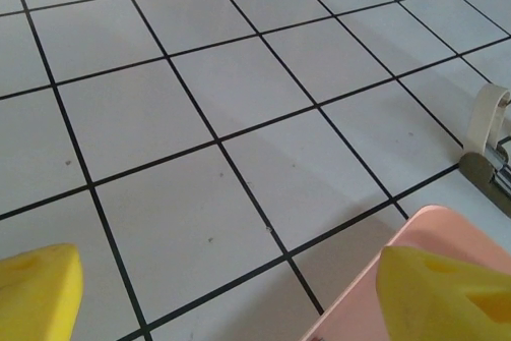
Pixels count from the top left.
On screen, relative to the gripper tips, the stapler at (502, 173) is higher.
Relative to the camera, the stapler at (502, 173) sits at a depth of 12.2 inches.
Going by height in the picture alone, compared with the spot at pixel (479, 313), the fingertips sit higher.
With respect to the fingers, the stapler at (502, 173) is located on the right.
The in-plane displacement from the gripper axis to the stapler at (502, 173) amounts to 8.5 inches right and 4.1 inches down.
